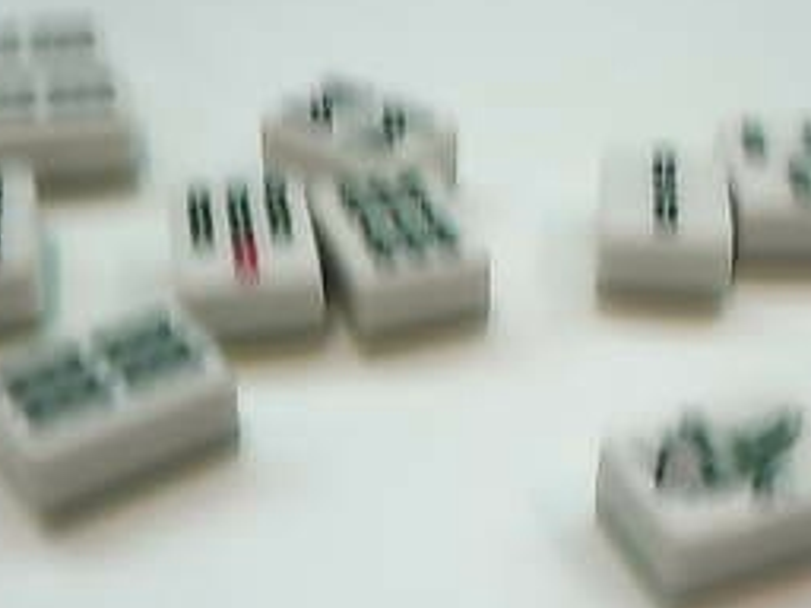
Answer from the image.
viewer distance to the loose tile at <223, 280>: 316 mm
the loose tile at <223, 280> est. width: 31 mm
